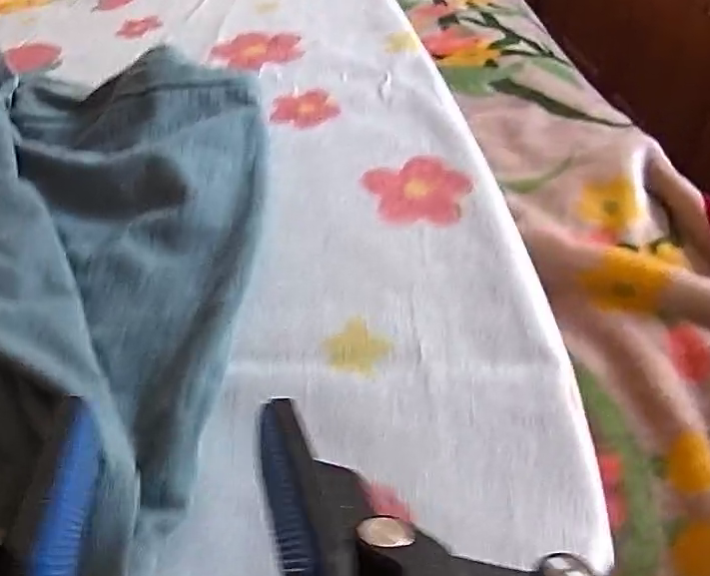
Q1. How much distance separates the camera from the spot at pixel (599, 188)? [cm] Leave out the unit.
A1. 66.0

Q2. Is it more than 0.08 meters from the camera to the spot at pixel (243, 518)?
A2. yes

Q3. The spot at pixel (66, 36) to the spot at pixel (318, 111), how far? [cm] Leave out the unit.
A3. 23.1

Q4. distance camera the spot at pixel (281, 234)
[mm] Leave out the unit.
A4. 239

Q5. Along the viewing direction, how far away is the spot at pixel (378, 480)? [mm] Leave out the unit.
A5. 167

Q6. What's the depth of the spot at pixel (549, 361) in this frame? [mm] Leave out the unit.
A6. 192

